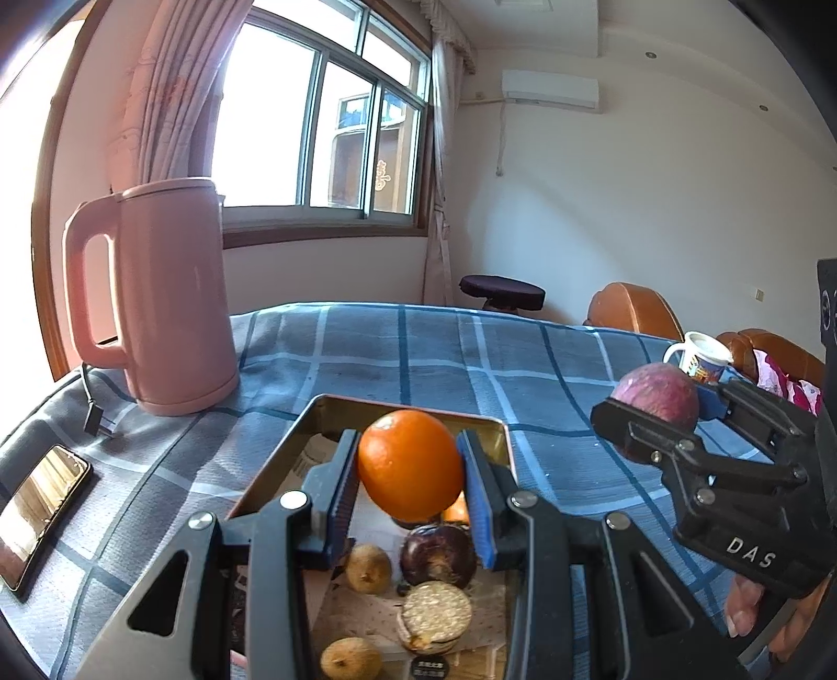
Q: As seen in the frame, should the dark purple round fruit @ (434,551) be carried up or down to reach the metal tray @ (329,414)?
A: up
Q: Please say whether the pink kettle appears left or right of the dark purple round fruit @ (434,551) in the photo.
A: left
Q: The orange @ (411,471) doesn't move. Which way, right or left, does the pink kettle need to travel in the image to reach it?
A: right
